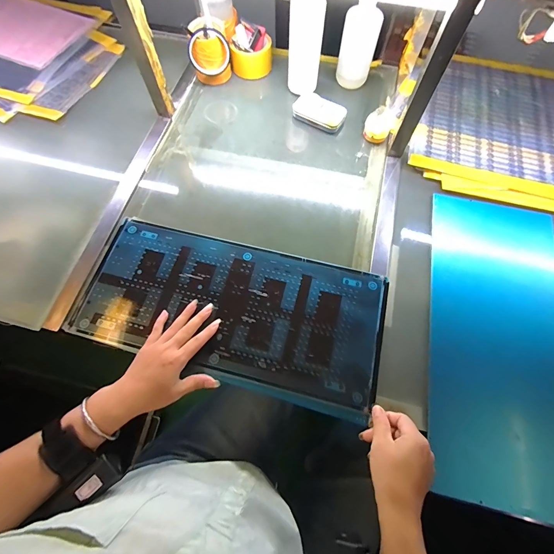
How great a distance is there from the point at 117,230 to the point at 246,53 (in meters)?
0.486

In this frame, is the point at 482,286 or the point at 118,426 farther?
the point at 482,286

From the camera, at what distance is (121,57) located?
71.8 cm

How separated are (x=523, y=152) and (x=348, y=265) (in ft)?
1.495

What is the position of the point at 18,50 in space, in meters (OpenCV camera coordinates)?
(-0.618, -0.540, 0.705)

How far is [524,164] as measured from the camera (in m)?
0.614

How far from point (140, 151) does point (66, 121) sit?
0.219 m

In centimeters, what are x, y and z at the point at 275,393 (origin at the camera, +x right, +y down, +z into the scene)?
(-0.2, 17.4, 47.2)

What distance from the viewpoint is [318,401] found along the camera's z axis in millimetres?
460

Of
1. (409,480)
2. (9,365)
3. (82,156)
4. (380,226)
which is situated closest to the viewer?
(409,480)

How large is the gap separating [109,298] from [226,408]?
0.272 meters

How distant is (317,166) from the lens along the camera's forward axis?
0.622 metres

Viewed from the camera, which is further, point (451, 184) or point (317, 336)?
point (451, 184)

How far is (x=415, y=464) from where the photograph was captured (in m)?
0.363

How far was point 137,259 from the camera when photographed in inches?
21.06

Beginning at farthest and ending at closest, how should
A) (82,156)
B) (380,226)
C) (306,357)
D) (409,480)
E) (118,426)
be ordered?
1. (82,156)
2. (380,226)
3. (306,357)
4. (118,426)
5. (409,480)

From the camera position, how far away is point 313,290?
1.704 ft

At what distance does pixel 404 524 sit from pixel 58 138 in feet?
3.173

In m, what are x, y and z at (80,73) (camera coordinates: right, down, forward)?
(-0.461, -0.478, 0.697)

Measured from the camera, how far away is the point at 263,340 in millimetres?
491

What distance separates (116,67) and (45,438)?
0.779m

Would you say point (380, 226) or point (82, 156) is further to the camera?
point (82, 156)

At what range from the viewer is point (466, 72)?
711mm
